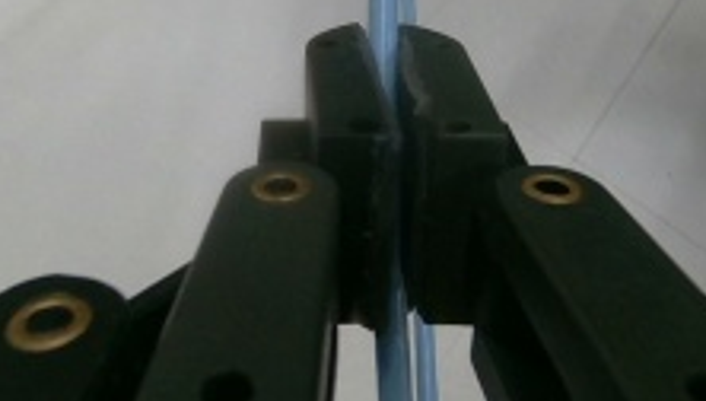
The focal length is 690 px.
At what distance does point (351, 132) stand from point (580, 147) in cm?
24.5

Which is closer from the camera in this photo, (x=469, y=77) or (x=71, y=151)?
(x=469, y=77)

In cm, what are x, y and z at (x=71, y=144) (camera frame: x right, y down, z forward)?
(-10.8, -2.1, 26.1)

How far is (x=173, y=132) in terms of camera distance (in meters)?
0.273

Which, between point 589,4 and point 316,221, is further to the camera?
point 589,4

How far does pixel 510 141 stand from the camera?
0.090 meters

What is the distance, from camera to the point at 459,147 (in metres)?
0.085

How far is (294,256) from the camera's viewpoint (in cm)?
6.9

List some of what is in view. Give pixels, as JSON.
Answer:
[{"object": "blue wire", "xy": [389, 4]}]

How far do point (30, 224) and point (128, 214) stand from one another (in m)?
0.034

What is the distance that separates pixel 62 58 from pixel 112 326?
0.245 m

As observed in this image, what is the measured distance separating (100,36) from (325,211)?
0.800ft

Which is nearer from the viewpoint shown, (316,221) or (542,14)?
(316,221)

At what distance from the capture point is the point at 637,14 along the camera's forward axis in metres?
0.358

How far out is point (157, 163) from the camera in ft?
0.868

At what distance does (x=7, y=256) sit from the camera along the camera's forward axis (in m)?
0.237

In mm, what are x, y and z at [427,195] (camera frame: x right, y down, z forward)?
(9, -1, 87)

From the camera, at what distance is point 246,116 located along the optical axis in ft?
0.928
